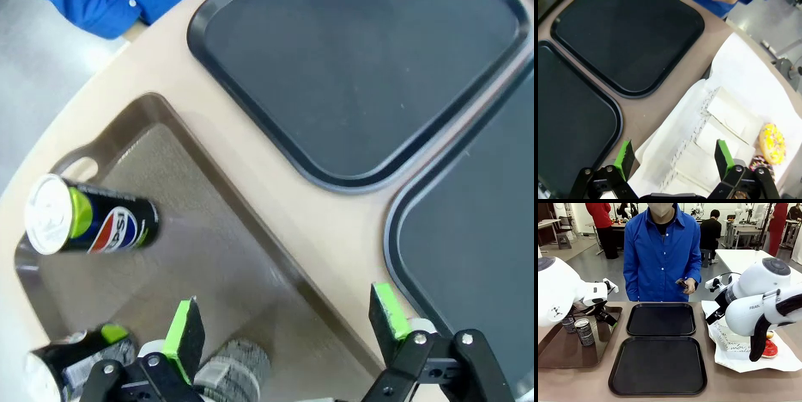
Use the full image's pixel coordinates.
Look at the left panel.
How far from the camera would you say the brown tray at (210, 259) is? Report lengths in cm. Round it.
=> 26 cm
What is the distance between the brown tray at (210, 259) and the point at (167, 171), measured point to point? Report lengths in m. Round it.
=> 0.09 m
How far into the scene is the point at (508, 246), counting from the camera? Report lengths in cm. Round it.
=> 22 cm
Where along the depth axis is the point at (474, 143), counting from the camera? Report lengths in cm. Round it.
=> 23 cm
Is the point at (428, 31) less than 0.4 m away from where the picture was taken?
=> Yep
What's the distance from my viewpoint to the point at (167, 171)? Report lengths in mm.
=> 279 mm
